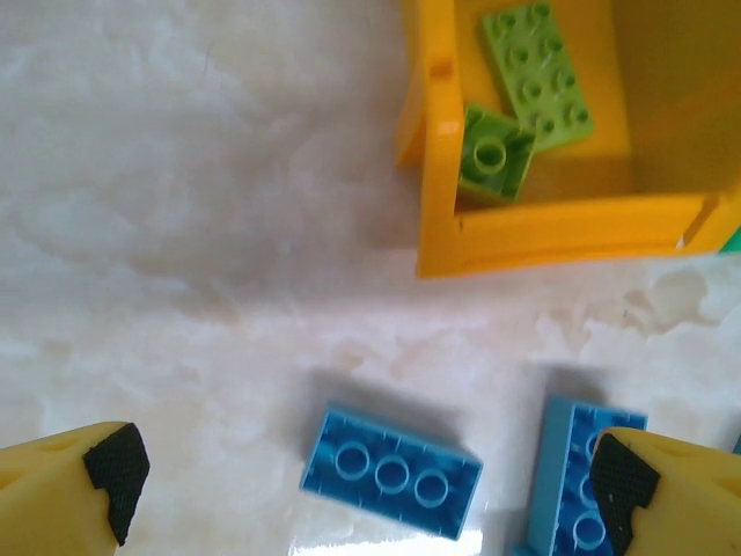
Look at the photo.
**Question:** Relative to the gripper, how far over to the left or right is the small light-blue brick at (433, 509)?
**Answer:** Around 1.0 inches right.

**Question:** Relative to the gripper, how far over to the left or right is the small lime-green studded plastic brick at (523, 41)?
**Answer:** 2.7 inches right, roughly.

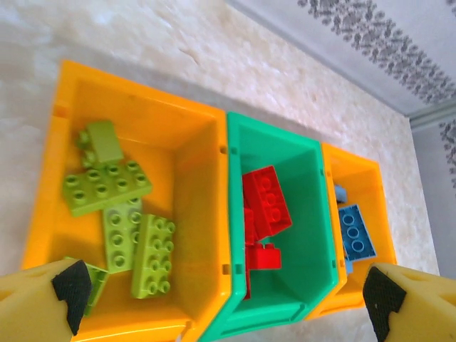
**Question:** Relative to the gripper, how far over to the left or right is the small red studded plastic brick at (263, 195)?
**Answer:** Around 1.5 inches right.

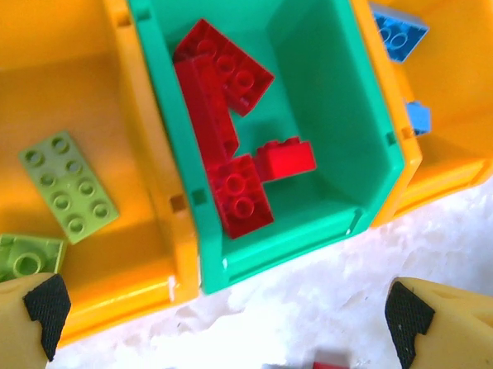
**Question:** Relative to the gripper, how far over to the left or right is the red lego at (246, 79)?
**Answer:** Around 0.5 inches right.

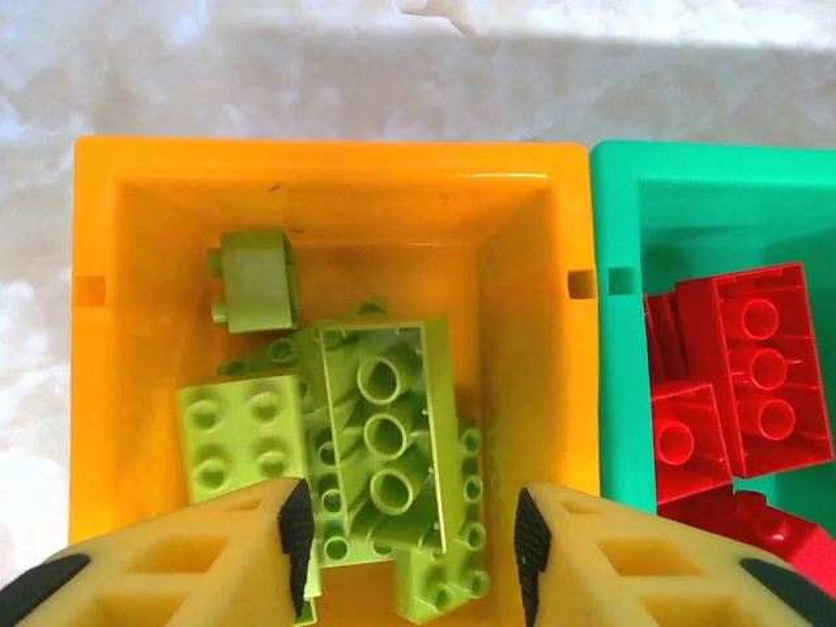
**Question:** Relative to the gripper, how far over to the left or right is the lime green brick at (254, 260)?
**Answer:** Around 1.9 inches left.

